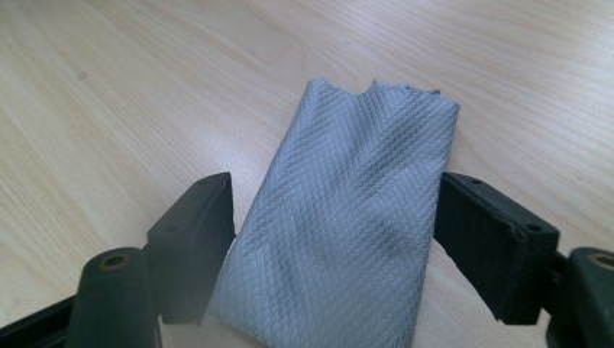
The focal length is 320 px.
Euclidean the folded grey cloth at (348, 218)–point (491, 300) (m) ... 0.063
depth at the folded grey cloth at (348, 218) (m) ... 0.128
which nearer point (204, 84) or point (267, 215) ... point (267, 215)
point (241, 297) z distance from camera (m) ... 0.115
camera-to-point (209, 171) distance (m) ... 0.152
